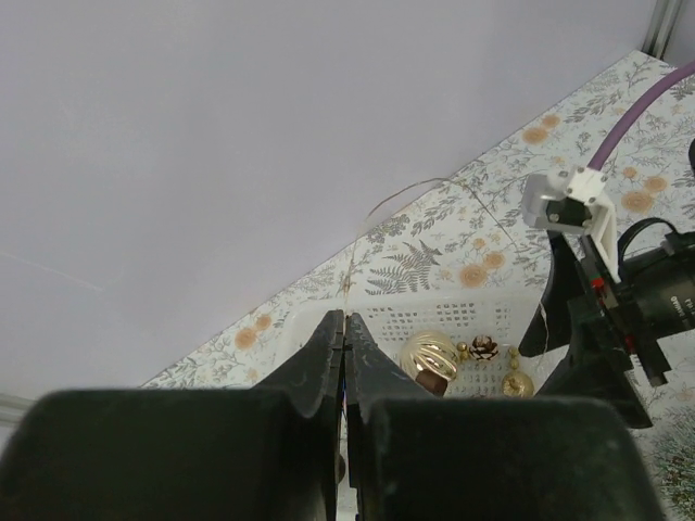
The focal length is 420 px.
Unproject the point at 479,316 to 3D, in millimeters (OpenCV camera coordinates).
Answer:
(167, 67, 543)

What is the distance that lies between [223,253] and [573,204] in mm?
485

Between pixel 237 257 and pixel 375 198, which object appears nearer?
pixel 237 257

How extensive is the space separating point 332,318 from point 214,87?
39.3cm

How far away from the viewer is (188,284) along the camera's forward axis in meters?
0.63

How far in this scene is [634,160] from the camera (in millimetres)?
654

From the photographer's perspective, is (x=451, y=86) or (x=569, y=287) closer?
(x=569, y=287)

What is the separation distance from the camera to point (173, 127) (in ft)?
1.48

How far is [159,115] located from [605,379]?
1.505ft

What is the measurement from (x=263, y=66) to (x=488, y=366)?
1.532 ft

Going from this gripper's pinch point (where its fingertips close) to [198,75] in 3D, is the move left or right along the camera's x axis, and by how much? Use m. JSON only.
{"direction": "left", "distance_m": 0.151}

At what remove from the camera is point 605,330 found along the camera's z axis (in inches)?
9.75

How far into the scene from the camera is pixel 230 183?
0.54 metres

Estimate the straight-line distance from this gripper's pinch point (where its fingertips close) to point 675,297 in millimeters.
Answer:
232

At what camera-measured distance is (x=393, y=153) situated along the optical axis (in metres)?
0.64

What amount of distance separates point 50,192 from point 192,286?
236 millimetres

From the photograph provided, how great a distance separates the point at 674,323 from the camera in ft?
0.87

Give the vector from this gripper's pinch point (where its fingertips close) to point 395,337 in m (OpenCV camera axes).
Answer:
(0.069, 0.085, 0.460)

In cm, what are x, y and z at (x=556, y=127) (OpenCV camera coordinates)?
(36.1, -23.8, 73.0)

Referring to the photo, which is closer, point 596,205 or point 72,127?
point 596,205

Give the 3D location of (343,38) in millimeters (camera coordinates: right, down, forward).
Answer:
(-6, -255, 474)

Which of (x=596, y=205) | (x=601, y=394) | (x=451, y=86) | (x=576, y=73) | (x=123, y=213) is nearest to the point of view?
(x=596, y=205)

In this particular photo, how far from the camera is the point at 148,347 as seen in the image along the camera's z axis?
26.72 inches

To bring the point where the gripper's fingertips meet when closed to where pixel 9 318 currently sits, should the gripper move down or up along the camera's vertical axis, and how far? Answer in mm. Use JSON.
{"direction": "down", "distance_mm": 47}

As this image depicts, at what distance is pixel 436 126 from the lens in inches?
25.48

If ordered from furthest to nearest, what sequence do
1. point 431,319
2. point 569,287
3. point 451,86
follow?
point 451,86
point 431,319
point 569,287

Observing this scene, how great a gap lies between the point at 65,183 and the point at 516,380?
1.824 ft
